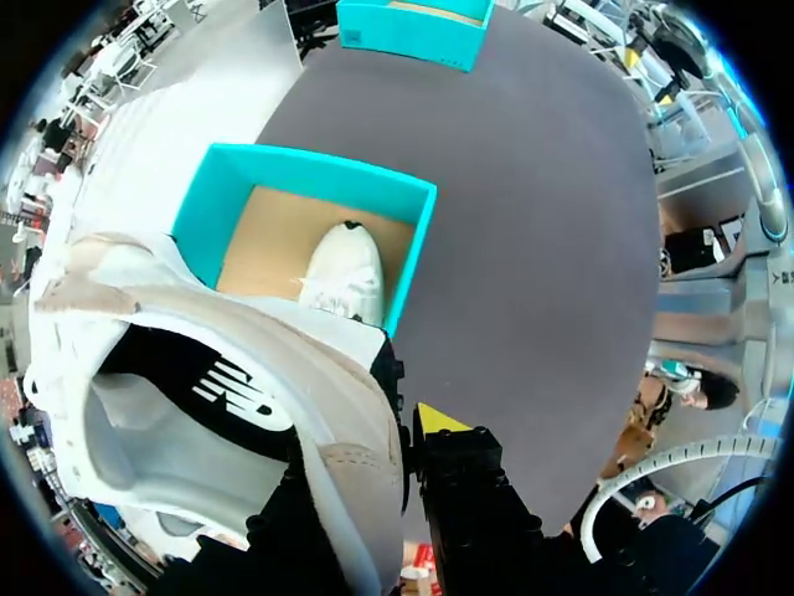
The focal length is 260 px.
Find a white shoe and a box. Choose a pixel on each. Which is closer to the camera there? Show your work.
White shoe: at (343, 284), depth: about 29.1 cm
Box: at (261, 204), depth: about 36.4 cm
Compare the depths: 29.1 < 36.4
Closer: white shoe
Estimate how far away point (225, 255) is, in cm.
36.0
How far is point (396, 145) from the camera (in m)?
0.384
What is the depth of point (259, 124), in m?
0.371
